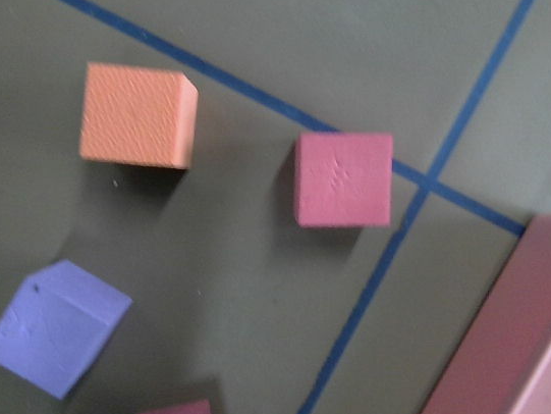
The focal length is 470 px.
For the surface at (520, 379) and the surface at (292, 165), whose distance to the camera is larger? The surface at (292, 165).
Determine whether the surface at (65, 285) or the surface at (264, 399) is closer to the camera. The surface at (65, 285).
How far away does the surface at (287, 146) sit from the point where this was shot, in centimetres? 35.9 cm.
